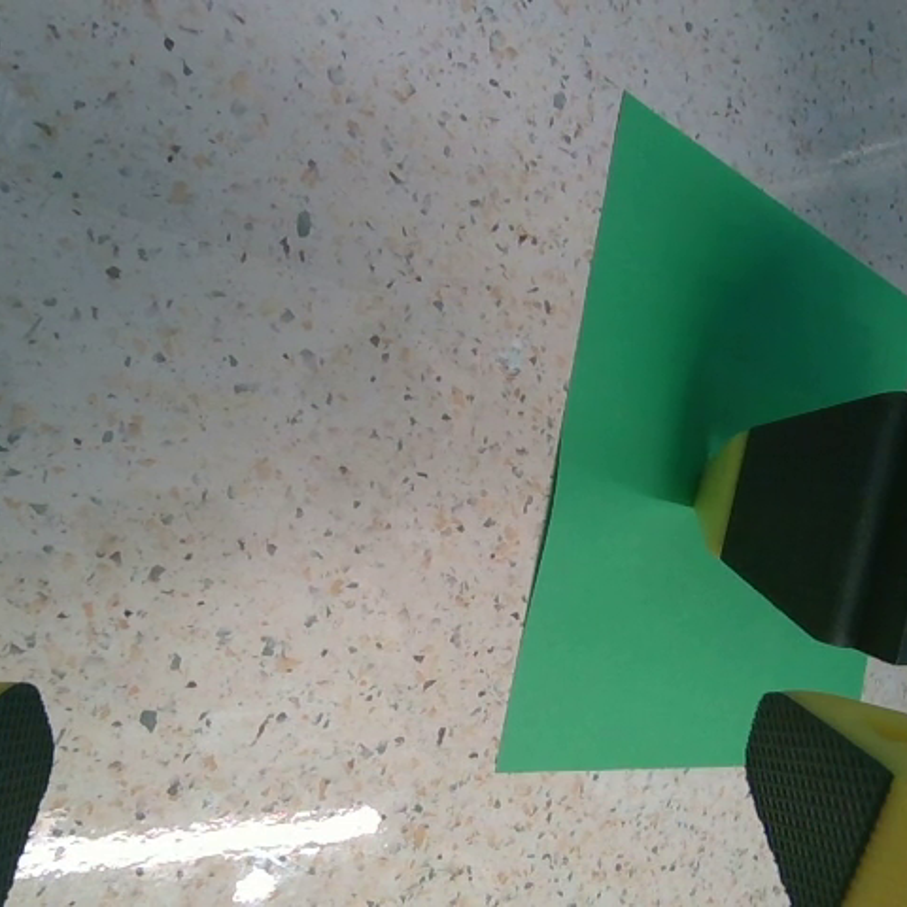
Do you know how far the fingertips are from the green sheet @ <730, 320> (centimetres)?
19.6 cm

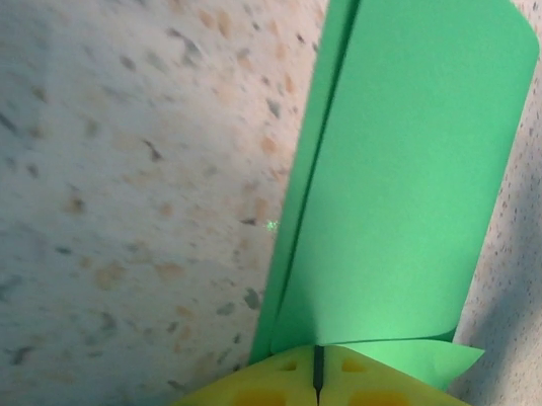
Do you know how far the fingertips are from the green paper @ <434, 361> (centimetres)?
6.6 cm

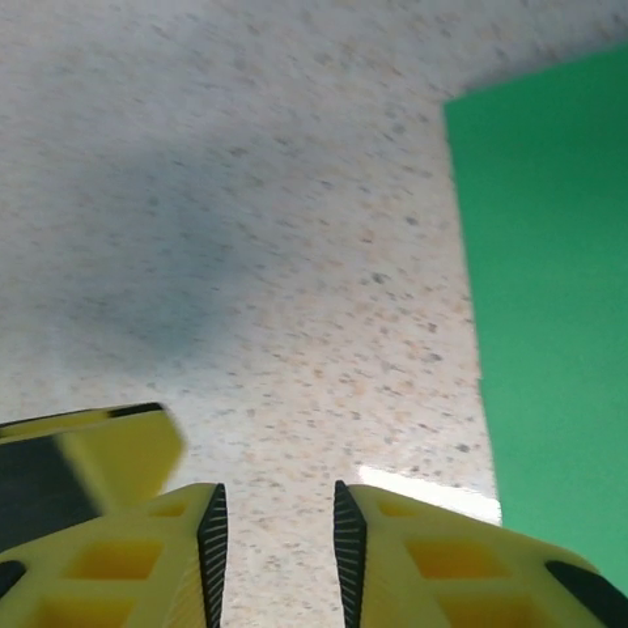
Do you know how far the fingertips are from the green sheet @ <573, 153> (centimetres)?
14.8 cm

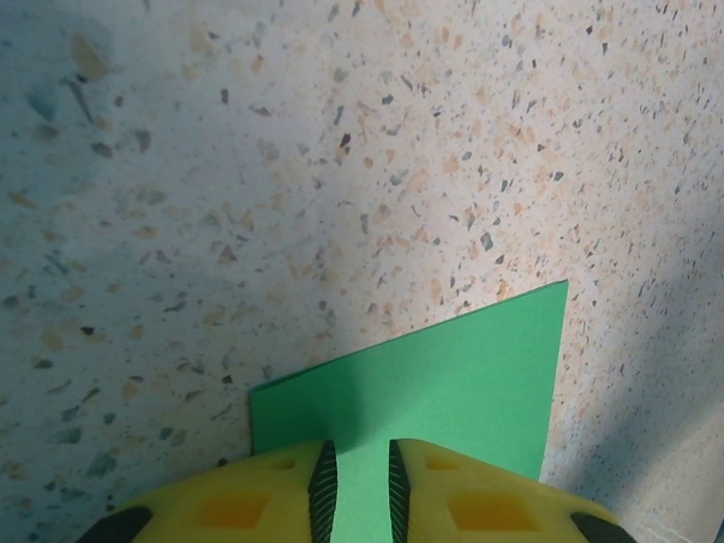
Do you know how far the fingertips are from the green paper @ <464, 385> (centimetres)?
3.6 cm

